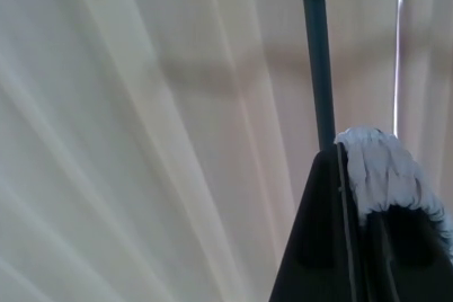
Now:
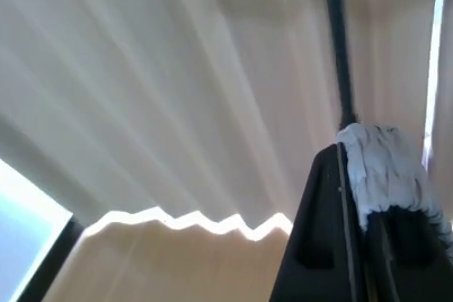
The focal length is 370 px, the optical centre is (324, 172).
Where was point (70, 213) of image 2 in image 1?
out of view
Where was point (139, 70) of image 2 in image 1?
[61, 156]
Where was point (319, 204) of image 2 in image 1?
on the gripper
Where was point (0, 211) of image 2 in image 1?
out of view
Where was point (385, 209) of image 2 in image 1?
moved
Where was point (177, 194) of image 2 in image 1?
out of view
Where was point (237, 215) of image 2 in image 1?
out of view
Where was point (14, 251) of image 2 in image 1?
out of view
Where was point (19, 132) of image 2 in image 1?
out of view
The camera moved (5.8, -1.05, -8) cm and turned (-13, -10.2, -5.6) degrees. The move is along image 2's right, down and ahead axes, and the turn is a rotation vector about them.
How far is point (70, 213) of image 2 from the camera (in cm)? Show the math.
Match in image 1: out of view, so can't triangulate
Estimated depth ≈ 146.2 cm
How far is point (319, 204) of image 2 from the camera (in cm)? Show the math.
Match in image 1: it moves with the camera, so can't triangulate
Estimated depth ≈ 10.0 cm
